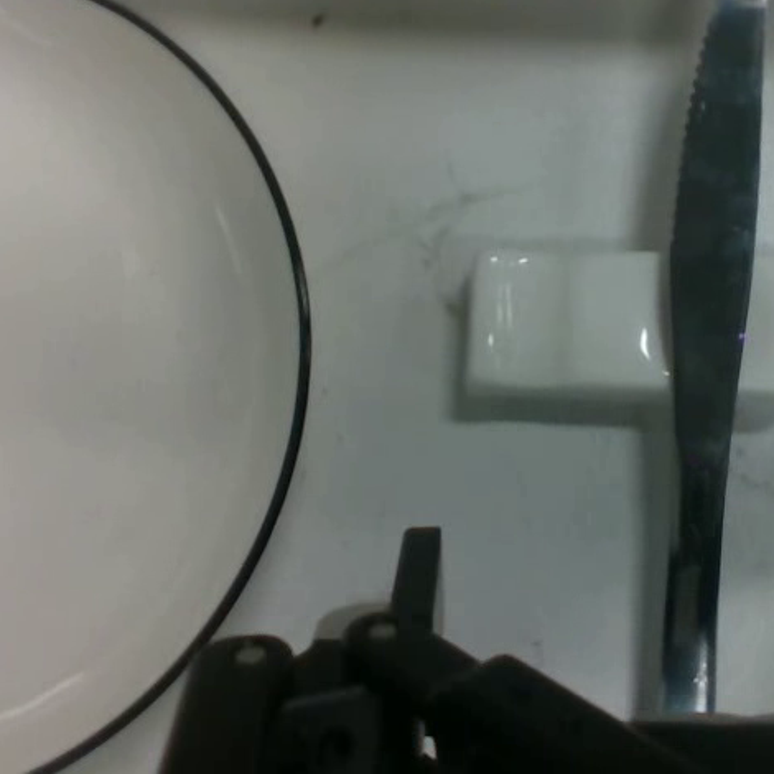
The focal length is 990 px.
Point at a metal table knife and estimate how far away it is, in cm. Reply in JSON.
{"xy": [712, 251], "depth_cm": 22.1}
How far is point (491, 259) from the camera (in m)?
0.224
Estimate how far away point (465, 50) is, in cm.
24.9
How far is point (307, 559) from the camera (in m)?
0.229
